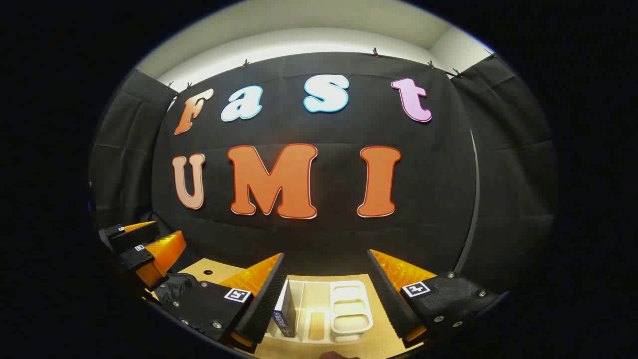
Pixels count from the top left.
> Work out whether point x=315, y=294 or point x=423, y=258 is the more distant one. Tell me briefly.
Comparing point x=423, y=258 and point x=315, y=294, the more distant object is point x=423, y=258.
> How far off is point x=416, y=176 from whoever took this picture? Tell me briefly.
The camera is separated from point x=416, y=176 by 23.9 inches.
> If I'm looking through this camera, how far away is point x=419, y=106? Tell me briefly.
Relative to the camera, point x=419, y=106 sits at a depth of 23.8 inches.
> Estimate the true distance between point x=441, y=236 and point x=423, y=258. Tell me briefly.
The segment joining point x=441, y=236 and point x=423, y=258 has a length of 6.4 inches.
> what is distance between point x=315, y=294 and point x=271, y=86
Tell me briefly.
Straight-line distance, point x=315, y=294 to point x=271, y=86: 39.6 inches.
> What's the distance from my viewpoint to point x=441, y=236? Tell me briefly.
Measured from the camera, point x=441, y=236 is 24.7 inches away.
